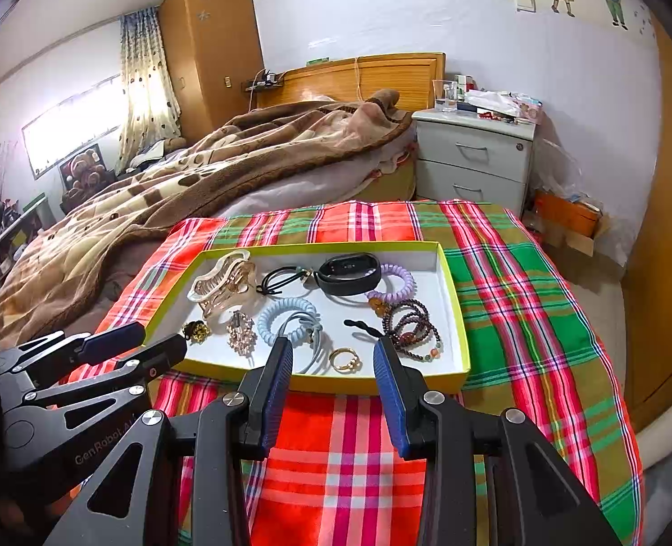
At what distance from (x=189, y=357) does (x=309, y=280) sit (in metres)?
0.147

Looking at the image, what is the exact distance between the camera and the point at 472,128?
2.255 ft

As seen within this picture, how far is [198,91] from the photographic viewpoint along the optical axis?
60.40 inches

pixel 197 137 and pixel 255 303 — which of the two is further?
pixel 197 137

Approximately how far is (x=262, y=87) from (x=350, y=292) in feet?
6.531

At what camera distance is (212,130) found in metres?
1.697

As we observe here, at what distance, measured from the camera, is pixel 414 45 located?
1.004 metres

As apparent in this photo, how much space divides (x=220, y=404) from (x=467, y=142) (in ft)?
2.976

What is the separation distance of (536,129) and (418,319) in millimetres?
1031

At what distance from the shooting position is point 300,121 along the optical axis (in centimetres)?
107.3

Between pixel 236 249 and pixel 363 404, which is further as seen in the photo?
pixel 236 249

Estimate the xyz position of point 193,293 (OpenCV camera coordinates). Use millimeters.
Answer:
(-137, 20, 243)

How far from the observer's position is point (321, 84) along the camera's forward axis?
139.0 centimetres

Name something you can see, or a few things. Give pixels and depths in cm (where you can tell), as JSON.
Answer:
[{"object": "gold ring", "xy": [344, 360]}, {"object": "yellow-rimmed white tray", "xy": [461, 334], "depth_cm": 18.3}, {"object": "black wristband", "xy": [349, 274]}, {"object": "grey nightstand", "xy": [473, 159], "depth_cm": 74.5}, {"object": "blue coil hair tie", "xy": [283, 319]}, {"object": "dark bead bracelet", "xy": [412, 330]}]

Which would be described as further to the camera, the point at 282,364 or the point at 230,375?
the point at 230,375

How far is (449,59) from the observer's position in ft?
3.081

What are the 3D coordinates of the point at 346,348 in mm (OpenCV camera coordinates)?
(9, 62, 223)

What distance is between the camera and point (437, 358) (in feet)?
0.662
